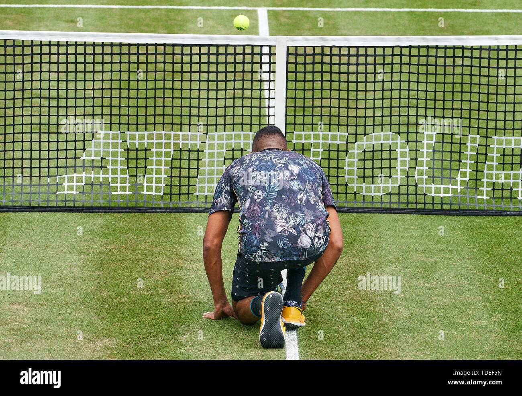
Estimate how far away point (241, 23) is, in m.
13.773
